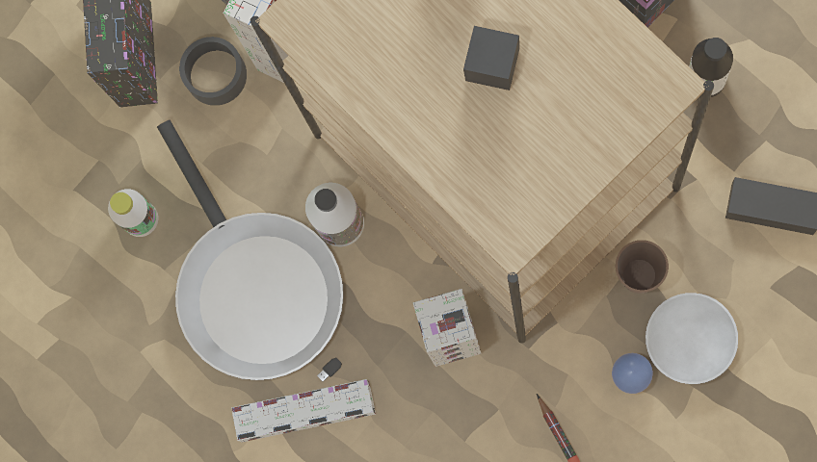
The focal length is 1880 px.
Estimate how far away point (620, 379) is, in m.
2.605
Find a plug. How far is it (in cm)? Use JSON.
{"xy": [329, 369], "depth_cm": 267.9}
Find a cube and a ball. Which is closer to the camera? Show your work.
Cube: at (491, 58), depth ≈ 208.7 cm
Ball: at (632, 372), depth ≈ 259.7 cm
Comparison: 208.7 < 259.7
Closer to the camera: cube
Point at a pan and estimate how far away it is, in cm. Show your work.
Position in the image: (253, 287)
Opposite edges: (188, 252), (321, 238)
Size in the image = √((321 − 188)² + (252 − 238)²) = 134 px
Physical size ≈ 19.1 cm
Distance = focal length × physical size / size in the image = 1880 × 19.1 / 134 = 268.0 cm
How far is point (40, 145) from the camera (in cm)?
277.8
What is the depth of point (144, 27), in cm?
273.4
